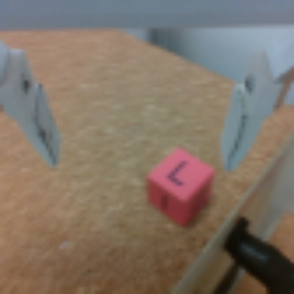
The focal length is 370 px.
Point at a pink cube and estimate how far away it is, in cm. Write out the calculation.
Location: (180, 187)
Opposite edges: (159, 208), (201, 166)
Apparent size = sqrt((201 - 159)^2 + (208 - 166)^2) = 59 px
Physical size: about 4.1 cm
Depth = focal length * physical size / apparent size = 370 * 4.1 / 59 = 25.7 cm
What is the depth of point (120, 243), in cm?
25.7
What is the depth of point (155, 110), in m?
0.336
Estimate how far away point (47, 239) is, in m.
0.261
